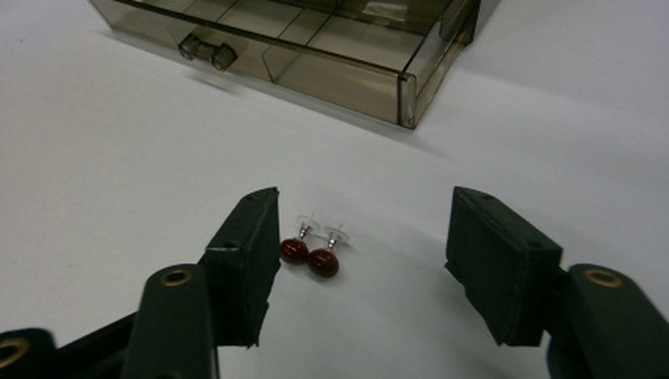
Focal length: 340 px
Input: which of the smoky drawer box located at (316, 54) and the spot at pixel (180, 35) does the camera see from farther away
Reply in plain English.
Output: From the camera's viewpoint, the farther of the smoky drawer box located at (316, 54) and the spot at pixel (180, 35) is the spot at pixel (180, 35).
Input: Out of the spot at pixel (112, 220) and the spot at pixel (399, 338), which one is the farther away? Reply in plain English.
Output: Of the pair the spot at pixel (112, 220) and the spot at pixel (399, 338), the one farther out is the spot at pixel (112, 220).
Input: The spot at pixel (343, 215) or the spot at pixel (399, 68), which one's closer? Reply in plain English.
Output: Out of the spot at pixel (399, 68) and the spot at pixel (343, 215), closest to the camera is the spot at pixel (343, 215).
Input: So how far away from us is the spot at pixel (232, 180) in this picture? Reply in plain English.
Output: The depth of the spot at pixel (232, 180) is 15.2 centimetres.
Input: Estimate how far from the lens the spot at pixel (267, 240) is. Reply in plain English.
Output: The range from the camera to the spot at pixel (267, 240) is 8.2 centimetres.
